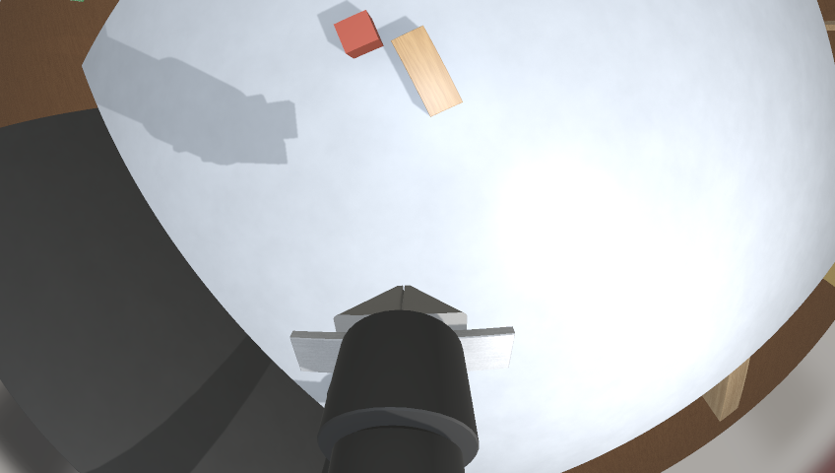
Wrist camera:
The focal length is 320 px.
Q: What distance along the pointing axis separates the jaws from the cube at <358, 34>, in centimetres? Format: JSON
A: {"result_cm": 12}
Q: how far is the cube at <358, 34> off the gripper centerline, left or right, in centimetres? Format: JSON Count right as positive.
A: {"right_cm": -4}
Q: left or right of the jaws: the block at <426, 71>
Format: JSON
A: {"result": "right"}
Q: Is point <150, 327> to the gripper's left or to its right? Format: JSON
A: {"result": "left"}
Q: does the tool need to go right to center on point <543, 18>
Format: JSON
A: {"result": true}
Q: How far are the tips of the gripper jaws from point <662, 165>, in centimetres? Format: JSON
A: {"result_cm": 33}
